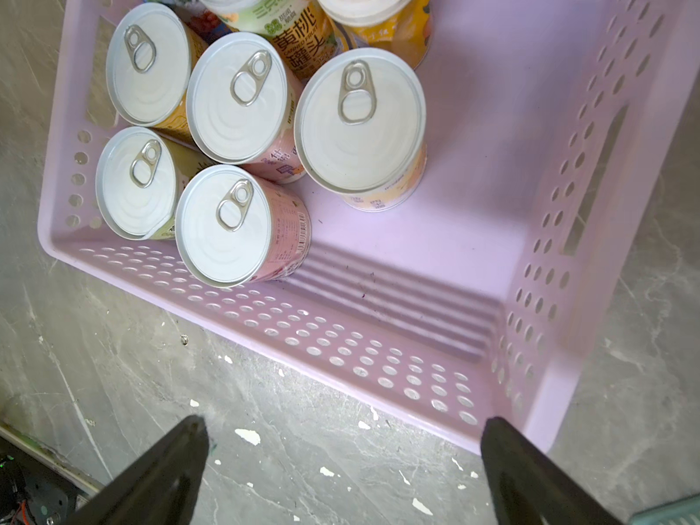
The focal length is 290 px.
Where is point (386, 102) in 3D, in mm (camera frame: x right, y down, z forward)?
(20, -82, 164)

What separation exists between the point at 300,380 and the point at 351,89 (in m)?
0.211

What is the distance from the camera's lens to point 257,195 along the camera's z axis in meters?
0.186

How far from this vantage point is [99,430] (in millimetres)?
317

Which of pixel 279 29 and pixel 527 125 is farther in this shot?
pixel 527 125

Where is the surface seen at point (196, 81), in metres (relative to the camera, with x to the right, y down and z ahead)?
(-0.103, -0.113, 0.193)

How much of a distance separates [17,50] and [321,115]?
0.414 m

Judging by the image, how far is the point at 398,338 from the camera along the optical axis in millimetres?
220

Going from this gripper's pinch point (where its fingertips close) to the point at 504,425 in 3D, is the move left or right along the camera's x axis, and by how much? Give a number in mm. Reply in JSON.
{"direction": "right", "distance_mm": 49}

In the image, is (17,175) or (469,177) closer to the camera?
(469,177)

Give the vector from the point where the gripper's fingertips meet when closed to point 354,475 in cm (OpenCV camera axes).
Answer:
(0.7, 11.6, 15.2)

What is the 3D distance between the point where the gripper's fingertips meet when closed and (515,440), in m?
0.050

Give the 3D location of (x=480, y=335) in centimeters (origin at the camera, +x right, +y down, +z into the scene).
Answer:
(9.3, 4.9, 21.7)

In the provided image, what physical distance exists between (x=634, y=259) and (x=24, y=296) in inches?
23.15

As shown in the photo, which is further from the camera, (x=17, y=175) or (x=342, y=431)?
(x=17, y=175)

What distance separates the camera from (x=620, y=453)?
0.200 metres

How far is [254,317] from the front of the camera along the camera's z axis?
19.0cm

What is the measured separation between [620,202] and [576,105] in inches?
4.11

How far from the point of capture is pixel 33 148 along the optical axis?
0.320m

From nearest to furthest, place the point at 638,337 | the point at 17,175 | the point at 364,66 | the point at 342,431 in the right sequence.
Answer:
the point at 364,66
the point at 638,337
the point at 342,431
the point at 17,175

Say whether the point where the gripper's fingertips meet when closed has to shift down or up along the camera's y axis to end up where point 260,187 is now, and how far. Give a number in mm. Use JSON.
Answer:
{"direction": "up", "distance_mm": 95}

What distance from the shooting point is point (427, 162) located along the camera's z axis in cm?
21.8

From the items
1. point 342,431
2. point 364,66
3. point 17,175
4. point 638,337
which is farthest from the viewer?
point 17,175

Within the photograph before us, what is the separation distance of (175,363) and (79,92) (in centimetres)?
22.4

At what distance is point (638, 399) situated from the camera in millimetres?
197

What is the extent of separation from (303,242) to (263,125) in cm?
8.3

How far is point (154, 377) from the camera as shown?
0.964 feet
